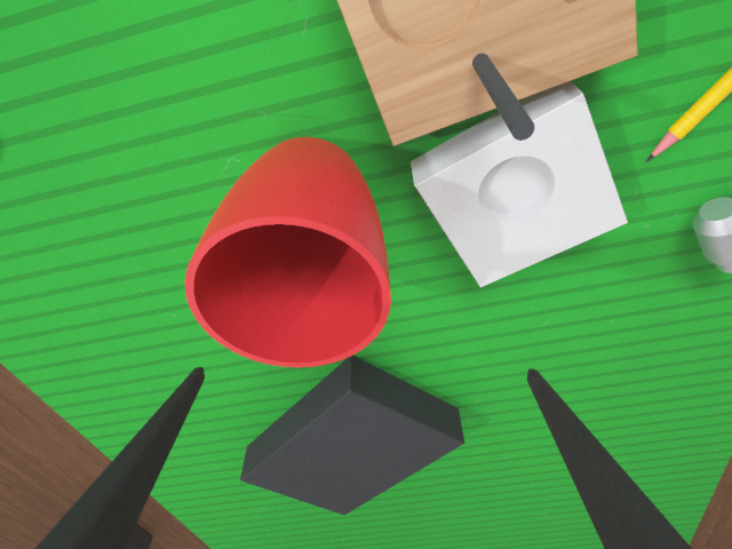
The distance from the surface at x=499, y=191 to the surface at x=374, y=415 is 179 millimeters.
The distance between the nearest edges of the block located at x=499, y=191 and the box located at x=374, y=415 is 111 millimeters.
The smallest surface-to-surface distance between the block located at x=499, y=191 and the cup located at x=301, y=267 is 20 millimeters.
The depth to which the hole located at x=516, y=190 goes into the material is 8 millimeters.
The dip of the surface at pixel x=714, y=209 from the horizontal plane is 90°.
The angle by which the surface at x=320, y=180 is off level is 86°.
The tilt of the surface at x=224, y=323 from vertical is 1°.
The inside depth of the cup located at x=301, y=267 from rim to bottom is 86 millimeters.
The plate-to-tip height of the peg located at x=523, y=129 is 64 millimeters.
